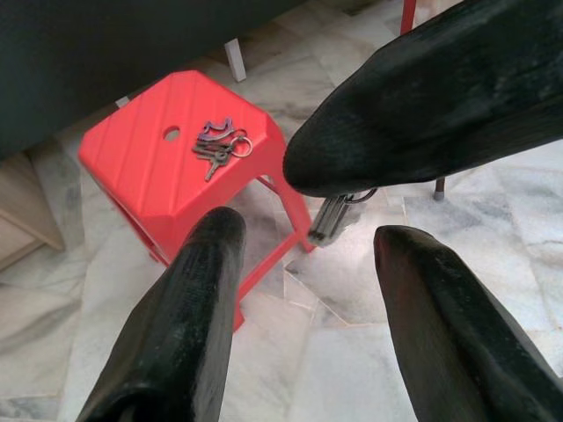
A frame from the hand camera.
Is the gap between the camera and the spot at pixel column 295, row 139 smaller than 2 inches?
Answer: No.
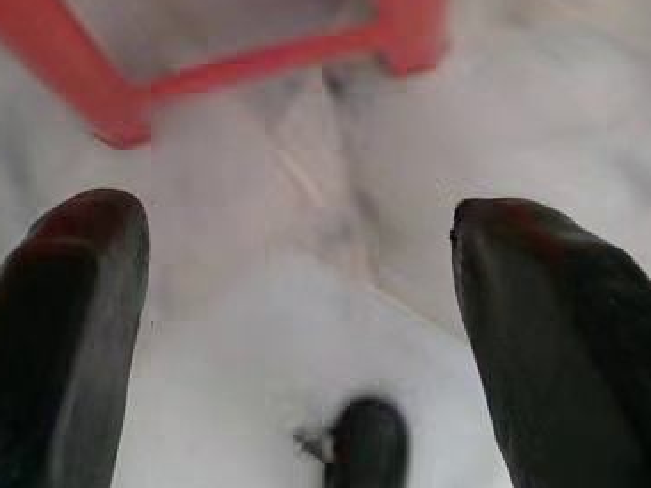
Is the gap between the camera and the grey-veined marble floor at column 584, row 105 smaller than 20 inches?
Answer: No.
